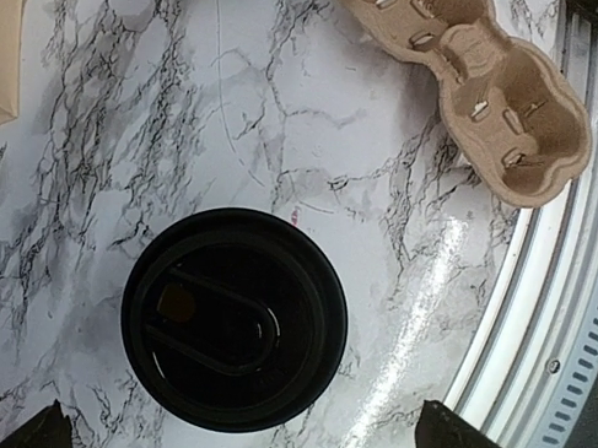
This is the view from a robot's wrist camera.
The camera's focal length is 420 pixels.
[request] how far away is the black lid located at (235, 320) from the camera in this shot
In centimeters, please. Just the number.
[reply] 14.4
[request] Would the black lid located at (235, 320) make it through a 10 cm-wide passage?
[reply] yes
